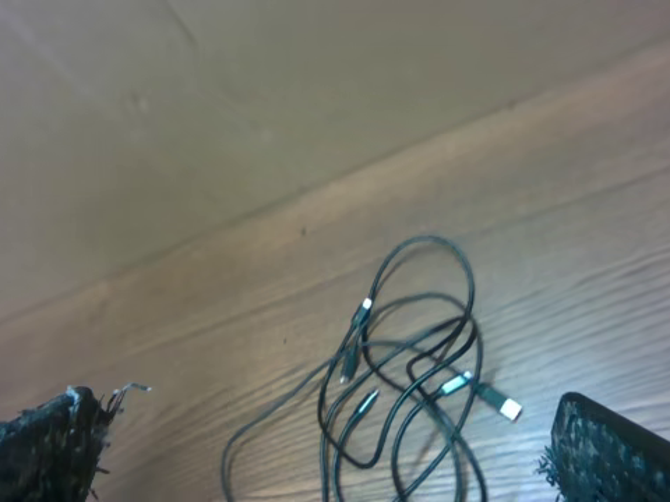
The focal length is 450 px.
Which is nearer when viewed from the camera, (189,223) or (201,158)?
(201,158)

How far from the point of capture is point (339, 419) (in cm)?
46.3

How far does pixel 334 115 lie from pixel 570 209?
0.956 feet

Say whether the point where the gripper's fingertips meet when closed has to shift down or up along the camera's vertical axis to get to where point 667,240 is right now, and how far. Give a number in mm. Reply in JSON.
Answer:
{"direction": "up", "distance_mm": 44}

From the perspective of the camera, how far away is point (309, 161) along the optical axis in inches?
24.14

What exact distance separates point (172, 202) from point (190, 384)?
0.830ft

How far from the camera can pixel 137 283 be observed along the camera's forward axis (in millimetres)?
717

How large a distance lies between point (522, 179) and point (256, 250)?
1.173 feet

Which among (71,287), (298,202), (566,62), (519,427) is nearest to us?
(519,427)

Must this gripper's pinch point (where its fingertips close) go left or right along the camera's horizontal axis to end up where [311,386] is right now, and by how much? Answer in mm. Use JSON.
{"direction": "left", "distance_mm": 25}

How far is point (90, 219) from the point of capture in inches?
25.59

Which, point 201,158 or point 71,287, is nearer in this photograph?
point 201,158

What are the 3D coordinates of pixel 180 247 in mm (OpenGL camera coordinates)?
(-243, 6, -714)

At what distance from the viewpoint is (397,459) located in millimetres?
420

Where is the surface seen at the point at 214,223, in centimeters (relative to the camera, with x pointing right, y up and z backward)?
(-18.3, 4.1, -68.8)

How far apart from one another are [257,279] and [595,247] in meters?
0.40

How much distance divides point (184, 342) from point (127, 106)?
30.5cm

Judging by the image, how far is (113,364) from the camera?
25.46 inches

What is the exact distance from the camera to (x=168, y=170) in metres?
0.60

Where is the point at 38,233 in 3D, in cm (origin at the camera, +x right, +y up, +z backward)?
(-43.6, 2.6, -66.1)

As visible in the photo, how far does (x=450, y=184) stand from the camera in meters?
0.55

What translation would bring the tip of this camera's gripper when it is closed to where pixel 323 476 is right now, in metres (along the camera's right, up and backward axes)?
(-0.011, -0.185, -0.345)

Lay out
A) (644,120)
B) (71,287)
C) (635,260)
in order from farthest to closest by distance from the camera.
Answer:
(71,287) > (644,120) > (635,260)

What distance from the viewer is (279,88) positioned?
0.52 meters

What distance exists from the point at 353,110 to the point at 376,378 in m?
0.32

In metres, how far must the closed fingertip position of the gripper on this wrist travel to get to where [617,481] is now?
0.05
